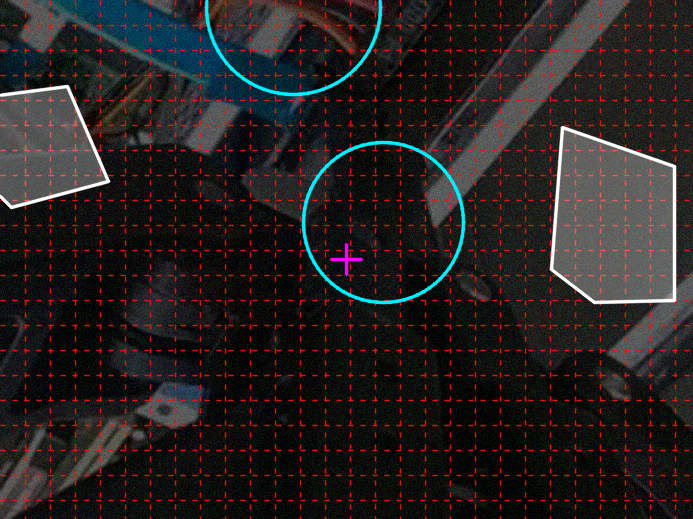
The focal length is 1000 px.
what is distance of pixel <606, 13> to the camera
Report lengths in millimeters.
153
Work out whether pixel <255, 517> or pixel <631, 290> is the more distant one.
pixel <631, 290>
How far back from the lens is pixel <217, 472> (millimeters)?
80
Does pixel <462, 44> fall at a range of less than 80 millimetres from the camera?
No
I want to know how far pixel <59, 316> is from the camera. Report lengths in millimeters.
107
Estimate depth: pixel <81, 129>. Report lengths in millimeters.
261
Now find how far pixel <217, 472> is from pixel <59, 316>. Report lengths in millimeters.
36
